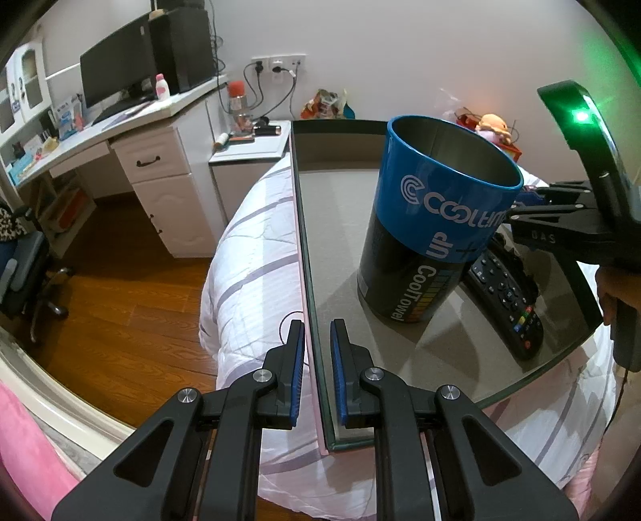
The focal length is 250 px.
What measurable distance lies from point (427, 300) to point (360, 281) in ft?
0.155

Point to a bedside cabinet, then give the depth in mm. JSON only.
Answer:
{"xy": [248, 148], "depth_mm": 866}

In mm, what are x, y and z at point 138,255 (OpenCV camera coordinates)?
(-942, -44, 1087)

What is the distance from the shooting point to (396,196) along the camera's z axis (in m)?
0.092

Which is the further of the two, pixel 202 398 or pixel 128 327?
pixel 128 327

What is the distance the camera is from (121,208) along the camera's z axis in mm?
1363

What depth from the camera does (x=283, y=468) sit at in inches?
4.14

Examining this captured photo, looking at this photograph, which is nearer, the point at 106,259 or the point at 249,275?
the point at 249,275

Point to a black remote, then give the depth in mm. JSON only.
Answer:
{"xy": [509, 301], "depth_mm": 143}

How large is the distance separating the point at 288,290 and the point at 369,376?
0.100 meters

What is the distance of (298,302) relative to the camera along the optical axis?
0.532ft

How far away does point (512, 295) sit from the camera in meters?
0.145

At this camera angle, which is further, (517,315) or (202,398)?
(517,315)

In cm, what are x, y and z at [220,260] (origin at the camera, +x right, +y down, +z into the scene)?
(-8.0, -0.3, 20.2)

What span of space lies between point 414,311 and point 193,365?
87.4 cm

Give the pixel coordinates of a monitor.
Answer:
(115,80)

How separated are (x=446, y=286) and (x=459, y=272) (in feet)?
0.037

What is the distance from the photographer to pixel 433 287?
0.375 feet

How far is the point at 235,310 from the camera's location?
0.163m

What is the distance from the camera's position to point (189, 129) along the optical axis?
667 mm

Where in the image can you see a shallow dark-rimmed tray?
(313, 256)
